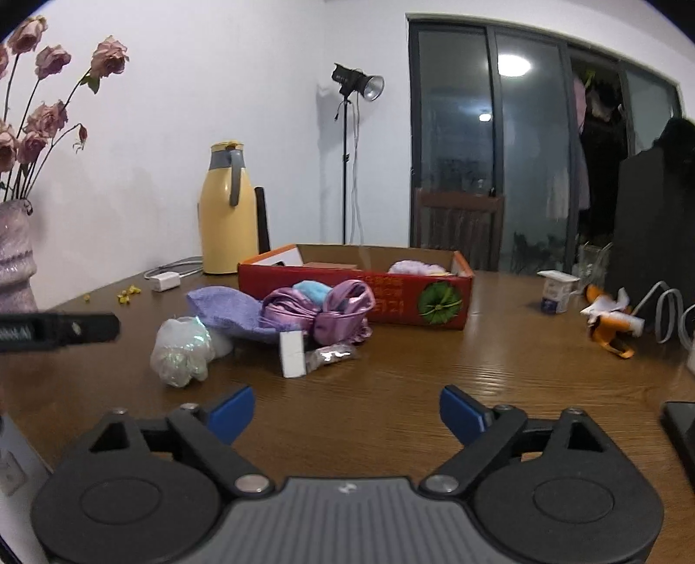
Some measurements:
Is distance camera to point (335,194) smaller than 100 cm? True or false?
False.

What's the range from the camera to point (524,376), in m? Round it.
0.29

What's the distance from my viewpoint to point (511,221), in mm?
1947

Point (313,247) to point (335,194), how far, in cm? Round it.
155

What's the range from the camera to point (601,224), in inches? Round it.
69

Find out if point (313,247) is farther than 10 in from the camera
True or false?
True.

